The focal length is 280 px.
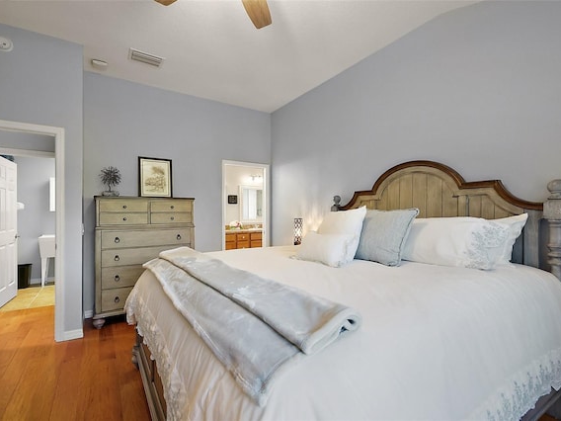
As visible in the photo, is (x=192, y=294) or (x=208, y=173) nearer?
(x=192, y=294)

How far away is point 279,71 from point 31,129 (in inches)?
100

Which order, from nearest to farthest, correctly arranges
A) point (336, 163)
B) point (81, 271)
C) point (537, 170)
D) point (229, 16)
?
point (537, 170), point (229, 16), point (81, 271), point (336, 163)

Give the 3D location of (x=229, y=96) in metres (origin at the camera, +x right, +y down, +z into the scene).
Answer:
(-0.72, -1.60, 3.97)

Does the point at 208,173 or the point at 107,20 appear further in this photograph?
the point at 208,173

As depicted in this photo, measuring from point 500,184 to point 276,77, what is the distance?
256 cm

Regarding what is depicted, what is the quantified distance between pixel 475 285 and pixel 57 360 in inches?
120

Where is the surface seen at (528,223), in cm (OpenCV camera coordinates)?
(162, 9, 189)

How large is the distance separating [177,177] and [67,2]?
2.04m

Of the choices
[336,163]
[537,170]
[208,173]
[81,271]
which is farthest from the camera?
[208,173]

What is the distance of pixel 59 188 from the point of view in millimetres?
2656

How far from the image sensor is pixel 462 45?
2272mm

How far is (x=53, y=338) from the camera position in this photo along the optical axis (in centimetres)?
269

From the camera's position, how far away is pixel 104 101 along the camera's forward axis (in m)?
3.35

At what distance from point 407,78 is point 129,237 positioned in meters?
3.24

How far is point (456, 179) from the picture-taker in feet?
7.37

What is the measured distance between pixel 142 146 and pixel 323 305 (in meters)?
3.45

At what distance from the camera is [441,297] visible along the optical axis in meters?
1.19

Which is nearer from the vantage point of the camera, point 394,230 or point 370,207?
point 394,230

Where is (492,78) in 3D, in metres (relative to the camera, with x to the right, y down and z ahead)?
(1.55, -0.97, 2.11)

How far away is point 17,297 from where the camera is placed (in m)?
3.93

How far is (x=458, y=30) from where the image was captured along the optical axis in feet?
7.54

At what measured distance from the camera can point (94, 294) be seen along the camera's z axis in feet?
10.7
